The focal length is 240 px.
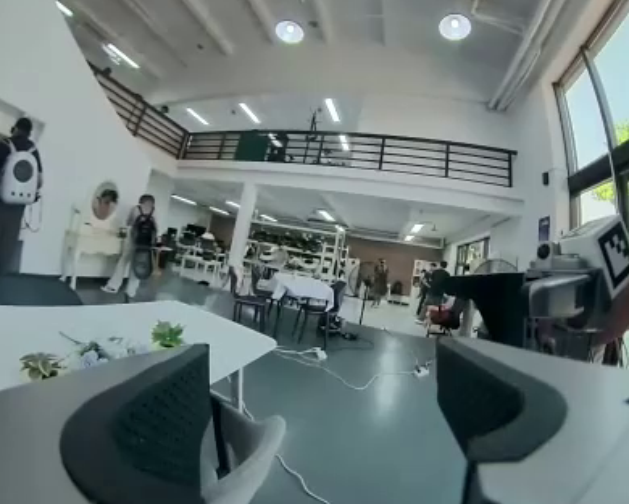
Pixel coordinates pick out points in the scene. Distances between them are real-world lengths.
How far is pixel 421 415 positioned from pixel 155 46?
964.8 cm

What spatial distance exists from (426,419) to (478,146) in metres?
4.658

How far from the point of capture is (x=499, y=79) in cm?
365.6

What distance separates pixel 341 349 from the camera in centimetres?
308.9

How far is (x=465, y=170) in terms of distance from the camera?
13.374 feet

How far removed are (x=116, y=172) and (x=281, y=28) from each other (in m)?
3.724

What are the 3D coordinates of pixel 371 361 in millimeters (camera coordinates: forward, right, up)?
(2848, 686, -1344)

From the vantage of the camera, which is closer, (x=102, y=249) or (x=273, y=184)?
(x=102, y=249)

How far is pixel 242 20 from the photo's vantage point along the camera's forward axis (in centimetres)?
437.8

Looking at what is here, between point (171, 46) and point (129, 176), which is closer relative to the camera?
point (129, 176)

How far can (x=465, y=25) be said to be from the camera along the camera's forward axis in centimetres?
245.7

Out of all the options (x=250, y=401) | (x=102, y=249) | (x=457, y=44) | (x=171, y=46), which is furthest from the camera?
(x=171, y=46)

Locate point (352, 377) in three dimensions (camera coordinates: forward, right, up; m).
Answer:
(2.331, 0.369, -1.265)

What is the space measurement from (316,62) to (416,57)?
2.388 meters

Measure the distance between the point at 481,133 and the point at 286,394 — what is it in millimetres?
5490

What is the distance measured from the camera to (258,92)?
17.771ft

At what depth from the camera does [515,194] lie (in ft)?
11.615

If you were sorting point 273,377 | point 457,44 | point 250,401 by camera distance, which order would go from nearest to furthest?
1. point 250,401
2. point 273,377
3. point 457,44

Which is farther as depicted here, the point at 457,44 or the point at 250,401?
the point at 457,44

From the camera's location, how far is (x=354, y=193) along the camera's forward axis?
4.445 metres

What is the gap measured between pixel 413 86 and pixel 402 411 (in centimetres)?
569.4

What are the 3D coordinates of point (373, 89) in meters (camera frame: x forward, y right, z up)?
(4.615, 1.296, 3.587)

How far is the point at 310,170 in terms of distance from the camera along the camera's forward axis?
4.591 m
